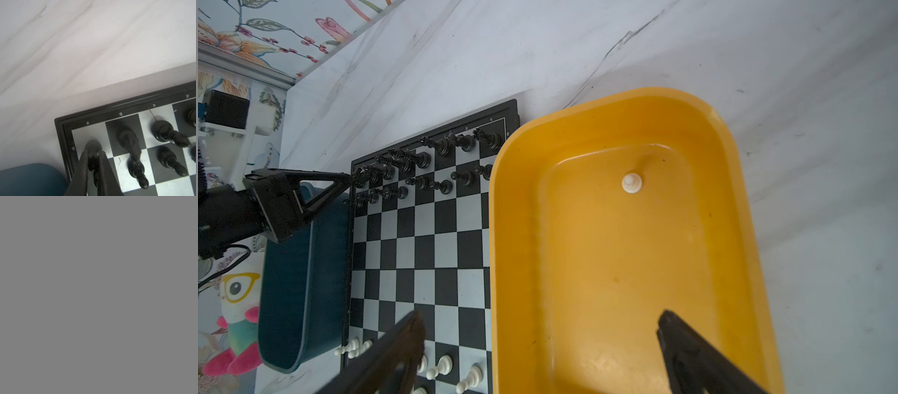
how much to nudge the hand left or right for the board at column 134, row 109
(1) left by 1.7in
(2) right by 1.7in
(2)
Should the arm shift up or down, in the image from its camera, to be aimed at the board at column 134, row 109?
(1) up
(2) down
(1)
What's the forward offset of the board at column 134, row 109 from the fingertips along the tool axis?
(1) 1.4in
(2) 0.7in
(1)
